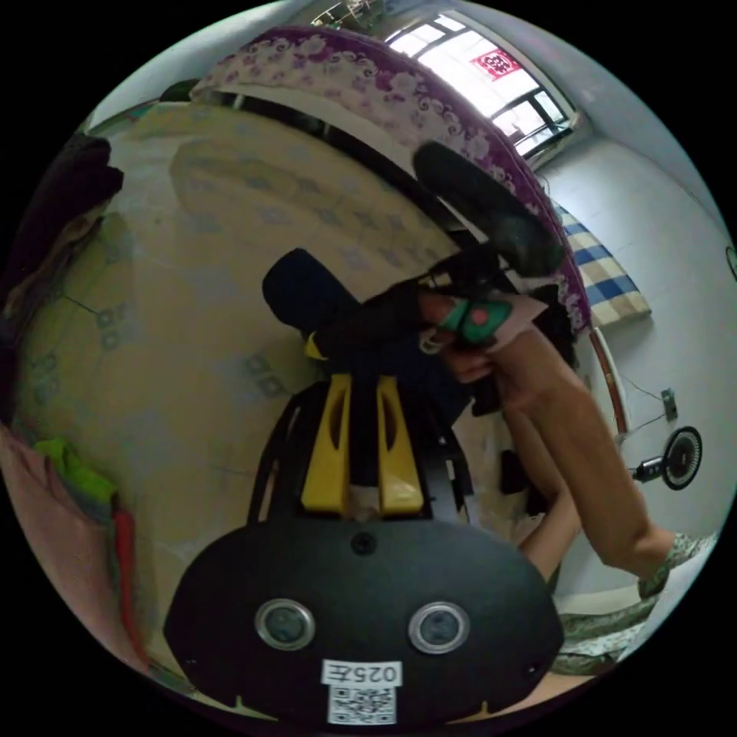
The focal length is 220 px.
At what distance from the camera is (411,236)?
0.757 meters

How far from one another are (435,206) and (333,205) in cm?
47.0

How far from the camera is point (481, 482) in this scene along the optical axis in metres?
0.606

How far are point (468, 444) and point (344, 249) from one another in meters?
0.673

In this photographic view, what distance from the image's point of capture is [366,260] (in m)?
0.577

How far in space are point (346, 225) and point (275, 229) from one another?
0.239 m

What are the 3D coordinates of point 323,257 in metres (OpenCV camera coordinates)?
(-0.120, -0.293, 0.481)

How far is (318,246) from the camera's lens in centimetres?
48.1

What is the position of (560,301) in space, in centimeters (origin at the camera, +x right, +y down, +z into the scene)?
(105.6, -42.2, 90.2)

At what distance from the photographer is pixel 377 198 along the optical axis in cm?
66.1

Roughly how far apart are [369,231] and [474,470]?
0.834 metres

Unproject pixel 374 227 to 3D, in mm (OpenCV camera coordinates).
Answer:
(7, -503, 634)

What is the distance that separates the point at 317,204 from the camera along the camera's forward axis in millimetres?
508

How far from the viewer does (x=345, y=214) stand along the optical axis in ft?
1.861

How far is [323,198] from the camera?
0.524m

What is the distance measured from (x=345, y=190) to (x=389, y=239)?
9.45 inches

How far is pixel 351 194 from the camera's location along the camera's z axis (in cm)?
59.7
